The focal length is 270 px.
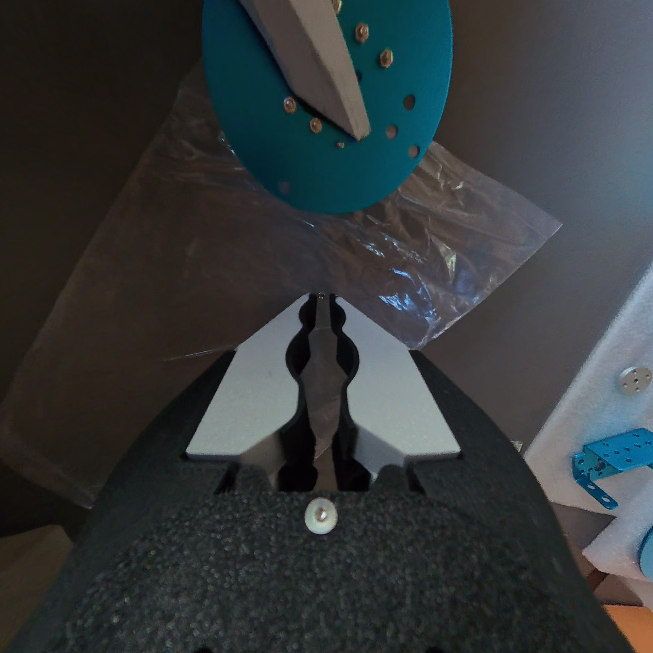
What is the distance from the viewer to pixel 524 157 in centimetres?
14.1

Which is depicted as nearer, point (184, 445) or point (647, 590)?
point (184, 445)

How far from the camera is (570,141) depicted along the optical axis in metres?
0.14

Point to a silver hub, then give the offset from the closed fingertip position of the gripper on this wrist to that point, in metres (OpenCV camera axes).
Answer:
(636, 383), offset (0.203, 0.052, 0.027)

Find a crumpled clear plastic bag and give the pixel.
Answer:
[212,265]

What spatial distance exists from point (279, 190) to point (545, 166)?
14.2 centimetres

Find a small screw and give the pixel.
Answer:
(320, 296)

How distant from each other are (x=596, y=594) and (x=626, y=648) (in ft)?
1.24

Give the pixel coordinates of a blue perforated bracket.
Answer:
(600, 466)

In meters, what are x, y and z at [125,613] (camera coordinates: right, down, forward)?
(-0.029, 0.041, 0.039)

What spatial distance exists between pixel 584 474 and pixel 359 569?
0.26 metres

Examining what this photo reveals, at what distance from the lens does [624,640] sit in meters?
0.04

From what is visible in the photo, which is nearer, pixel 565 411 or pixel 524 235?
pixel 524 235

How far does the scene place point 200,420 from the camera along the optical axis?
7.1 centimetres

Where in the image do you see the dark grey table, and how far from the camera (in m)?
(530, 88), 0.132 m

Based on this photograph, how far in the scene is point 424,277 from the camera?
0.16 m

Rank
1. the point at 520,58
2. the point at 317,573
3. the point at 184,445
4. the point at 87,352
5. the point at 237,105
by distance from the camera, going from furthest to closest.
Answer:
the point at 87,352, the point at 520,58, the point at 237,105, the point at 184,445, the point at 317,573

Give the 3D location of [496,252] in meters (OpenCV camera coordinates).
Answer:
(0.094, -0.041, 0.152)

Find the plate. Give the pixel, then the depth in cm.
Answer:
(282, 159), 9.7 cm

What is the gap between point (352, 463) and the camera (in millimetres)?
192

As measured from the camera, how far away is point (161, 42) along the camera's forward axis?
0.387 ft

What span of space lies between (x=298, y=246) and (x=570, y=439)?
23.3cm

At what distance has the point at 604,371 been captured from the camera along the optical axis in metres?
0.18
